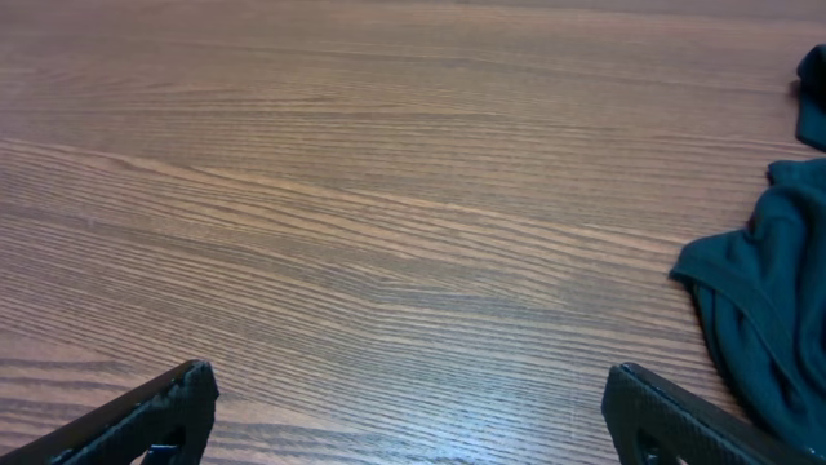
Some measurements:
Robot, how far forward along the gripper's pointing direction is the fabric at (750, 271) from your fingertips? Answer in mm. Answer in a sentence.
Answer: Along where the gripper points, the separation between its tips and the fabric at (750, 271) is 144 millimeters.
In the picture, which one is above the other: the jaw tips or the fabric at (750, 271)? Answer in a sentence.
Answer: In the picture, the fabric at (750, 271) is above the jaw tips.
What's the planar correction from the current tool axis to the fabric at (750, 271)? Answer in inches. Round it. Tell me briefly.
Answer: It's 8 inches right and 2 inches down.
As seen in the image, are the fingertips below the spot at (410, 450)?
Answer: No.
